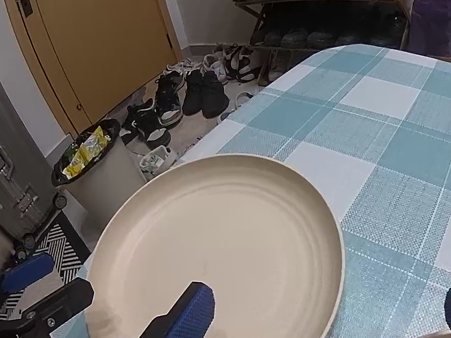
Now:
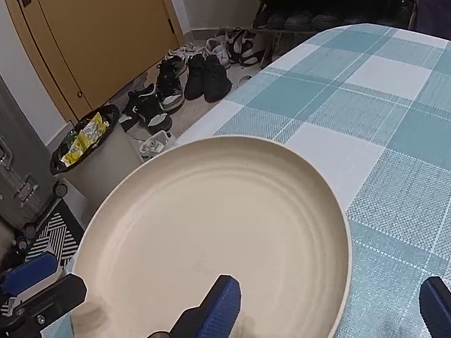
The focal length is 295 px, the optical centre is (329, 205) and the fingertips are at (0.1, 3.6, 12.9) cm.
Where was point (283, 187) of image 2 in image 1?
[283, 201]
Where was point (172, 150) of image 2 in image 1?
[178, 168]
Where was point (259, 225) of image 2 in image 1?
[261, 237]
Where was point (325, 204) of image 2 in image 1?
[321, 217]
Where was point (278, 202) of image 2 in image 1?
[279, 216]
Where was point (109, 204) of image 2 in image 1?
[121, 217]
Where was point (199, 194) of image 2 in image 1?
[205, 209]
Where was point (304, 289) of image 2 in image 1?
[302, 293]
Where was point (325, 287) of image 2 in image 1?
[322, 290]
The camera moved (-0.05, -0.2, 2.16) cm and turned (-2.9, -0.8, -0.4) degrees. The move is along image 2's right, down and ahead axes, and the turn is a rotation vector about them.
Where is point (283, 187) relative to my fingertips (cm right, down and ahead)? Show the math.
Match in image 1: (283, 201)
Lens distortion: small
Without the rotation = (283, 201) rotated by (2.9, 0.8, 0.4) degrees = (287, 186)
Parallax in x = 287 - 283 = 4 px, too small to triangulate
Depth ≈ 19.5 cm
Right of the camera = (x - centre x) * depth / focal length = (283 - 329) * 19.5 / 295 = -3.0 cm
Down from the camera = (y - centre y) * depth / focal length = (187 - 205) * 19.5 / 295 = -1.2 cm
From the fingertips = (right, down, depth) - fingertips = (-3.0, -1.2, 19.5) - (0.1, 3.6, 12.9) = (-3.1, -4.8, 6.6) cm
Would closing now pinch that exact spot? no
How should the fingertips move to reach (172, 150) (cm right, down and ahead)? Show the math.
Match in image 1: (178, 168)
Lens distortion: too large to triangulate
Depth ≈ 20.6 cm
Right of the camera ≈ -12.3 cm
Down from the camera ≈ -4.3 cm
From the fingertips = (right, down, depth) - fingertips = (-12.3, -4.3, 20.6) - (0.1, 3.6, 12.9) = (-12.4, -7.9, 7.7) cm
Would closing now pinch that exact spot? no
